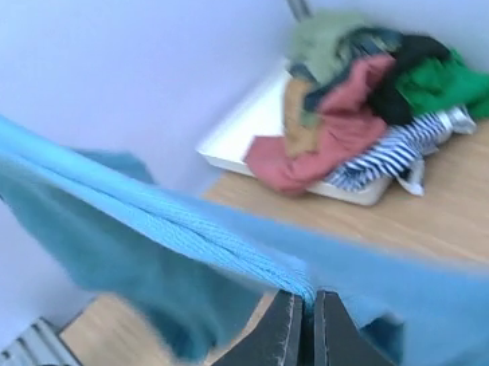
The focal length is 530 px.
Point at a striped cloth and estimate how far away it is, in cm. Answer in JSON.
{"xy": [395, 157], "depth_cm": 69.4}
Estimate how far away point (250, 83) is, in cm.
100.5
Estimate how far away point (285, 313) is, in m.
0.114
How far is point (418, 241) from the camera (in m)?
0.691
